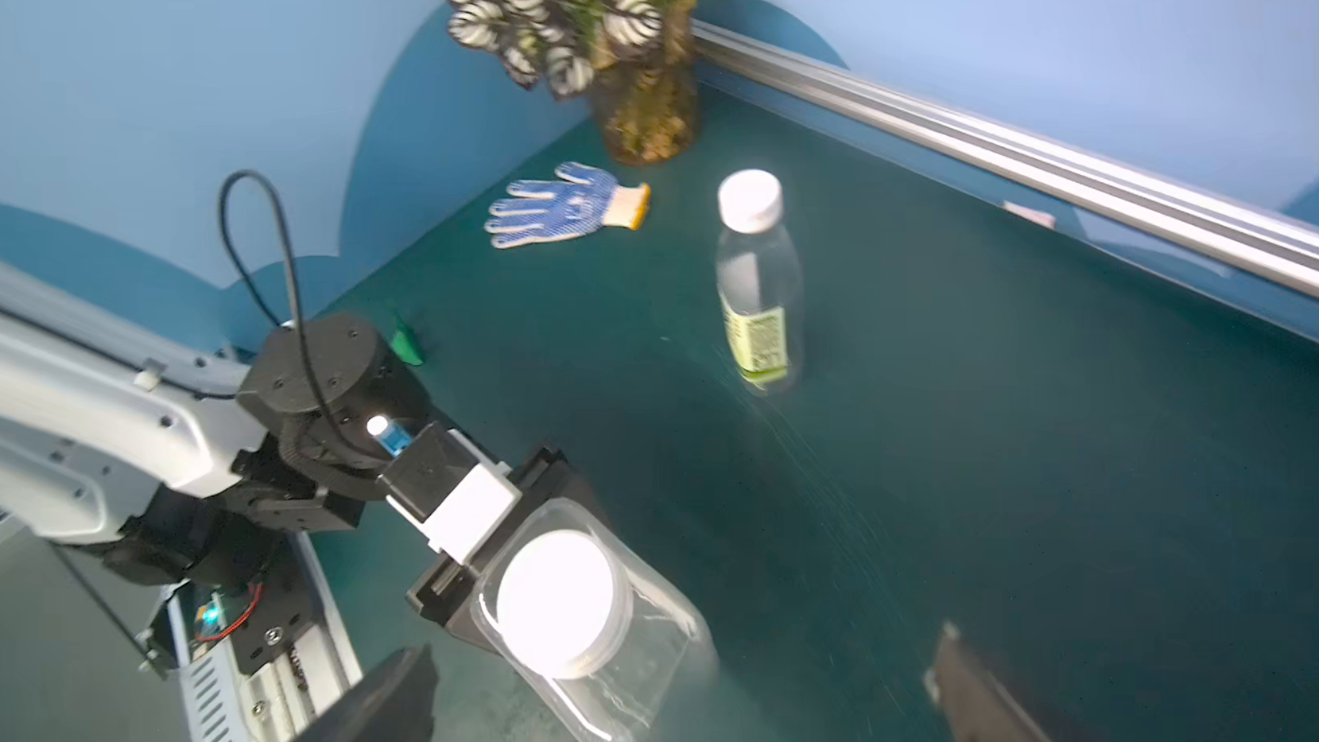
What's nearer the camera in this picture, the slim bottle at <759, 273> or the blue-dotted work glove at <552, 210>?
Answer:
The slim bottle, by the look of it.
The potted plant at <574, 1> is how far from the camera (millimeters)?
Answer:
About 524 millimeters.
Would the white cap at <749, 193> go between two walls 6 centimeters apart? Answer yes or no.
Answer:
Yes
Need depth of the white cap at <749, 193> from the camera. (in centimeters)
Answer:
Looks like 35.9 centimeters.
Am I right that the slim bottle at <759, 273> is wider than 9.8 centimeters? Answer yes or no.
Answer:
No
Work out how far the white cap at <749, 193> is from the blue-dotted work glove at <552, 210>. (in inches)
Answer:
Estimated: 17.1 inches.
